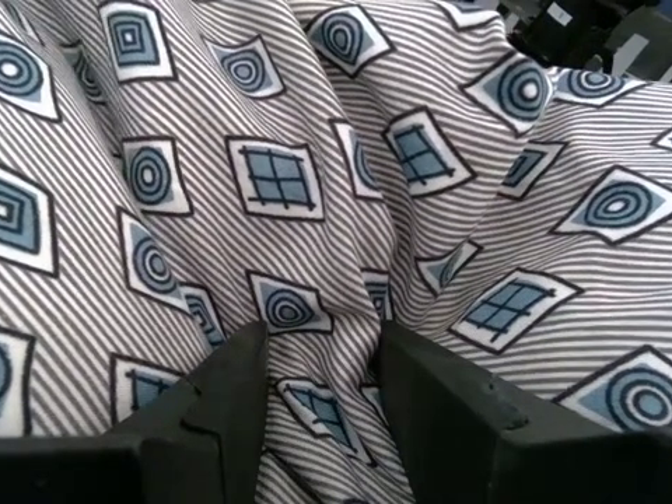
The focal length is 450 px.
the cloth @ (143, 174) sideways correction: 4.0 cm to the left
